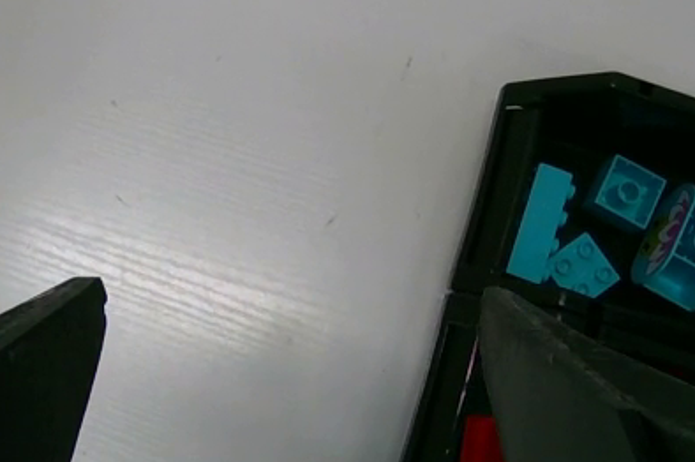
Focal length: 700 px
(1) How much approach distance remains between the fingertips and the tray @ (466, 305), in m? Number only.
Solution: 0.107
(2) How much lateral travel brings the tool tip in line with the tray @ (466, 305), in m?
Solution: 0.081 right
